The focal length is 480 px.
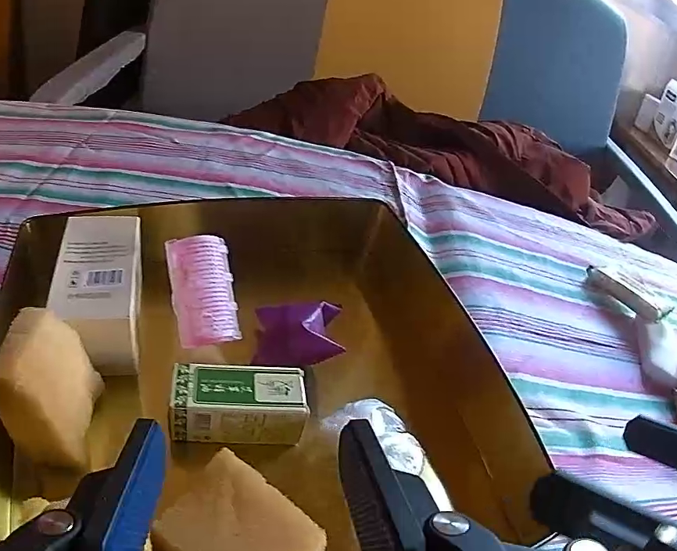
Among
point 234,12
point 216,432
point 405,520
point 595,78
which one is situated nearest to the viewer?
point 405,520

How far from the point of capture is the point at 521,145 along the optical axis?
26.99 inches

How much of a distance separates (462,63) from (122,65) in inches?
27.81

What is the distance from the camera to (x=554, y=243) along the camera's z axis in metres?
0.531

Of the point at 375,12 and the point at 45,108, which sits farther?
the point at 375,12

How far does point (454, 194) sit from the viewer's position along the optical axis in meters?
0.542

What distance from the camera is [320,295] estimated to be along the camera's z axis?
358mm

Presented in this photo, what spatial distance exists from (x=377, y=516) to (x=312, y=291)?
277 mm

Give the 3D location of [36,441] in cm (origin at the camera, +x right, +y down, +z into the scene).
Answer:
(-14.1, 7.9, 18.6)

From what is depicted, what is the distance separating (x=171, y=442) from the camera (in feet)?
0.780

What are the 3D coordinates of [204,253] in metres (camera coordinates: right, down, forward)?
(-0.077, -0.013, 0.271)

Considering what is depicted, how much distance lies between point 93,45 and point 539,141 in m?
0.989

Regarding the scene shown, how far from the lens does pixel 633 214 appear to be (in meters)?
0.768

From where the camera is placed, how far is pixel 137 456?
3.73 inches

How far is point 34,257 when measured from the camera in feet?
0.924

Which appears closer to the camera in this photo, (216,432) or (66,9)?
(216,432)

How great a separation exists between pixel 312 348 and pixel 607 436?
0.246 metres

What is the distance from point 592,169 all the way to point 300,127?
33.26 inches

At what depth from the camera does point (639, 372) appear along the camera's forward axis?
0.395m

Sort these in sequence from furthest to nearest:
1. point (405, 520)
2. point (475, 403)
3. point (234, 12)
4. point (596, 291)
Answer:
point (234, 12) → point (596, 291) → point (475, 403) → point (405, 520)

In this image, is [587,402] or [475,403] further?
[587,402]

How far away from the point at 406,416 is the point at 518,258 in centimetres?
25.7

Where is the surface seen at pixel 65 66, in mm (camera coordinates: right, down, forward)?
(-768, -635, 1150)
